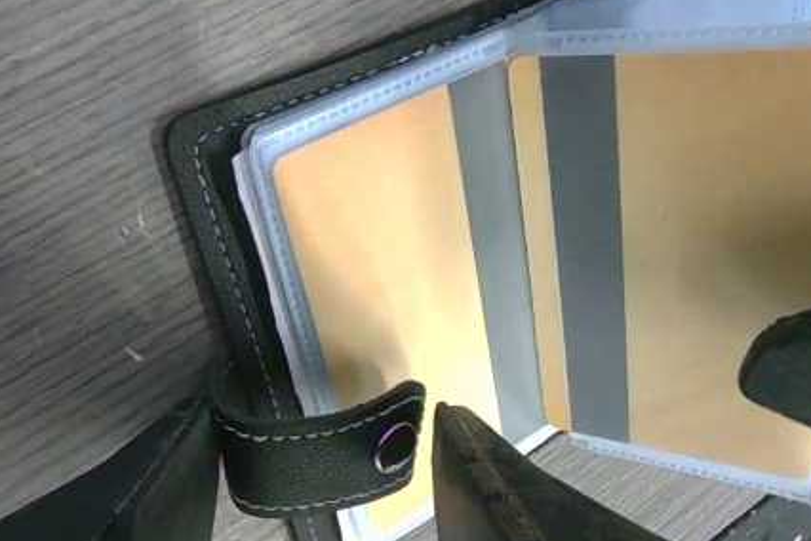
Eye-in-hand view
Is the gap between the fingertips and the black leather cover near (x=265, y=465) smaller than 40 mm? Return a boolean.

true

